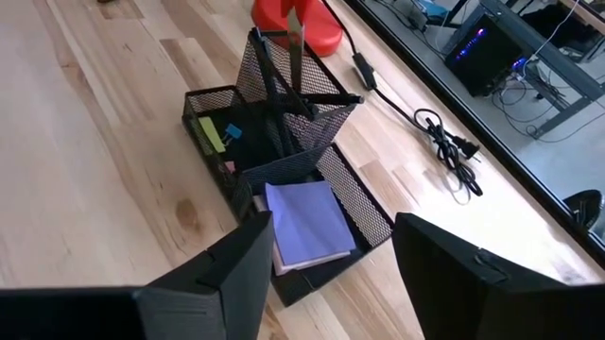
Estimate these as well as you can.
Estimate, in the real 3D scene, the distance from the spot at pixel (453, 311) to the spot at pixel (531, 241). Estimated: 44.8 centimetres.
Depth to the spot at pixel (485, 87), please. About 266.8 centimetres from the camera.
For this photo, is the spot at pixel (39, 147) or the spot at pixel (467, 268) closer to the camera? The spot at pixel (467, 268) is closest.
How much farther off is the spot at pixel (531, 241) than the spot at pixel (128, 233)? About 18.7 centimetres.
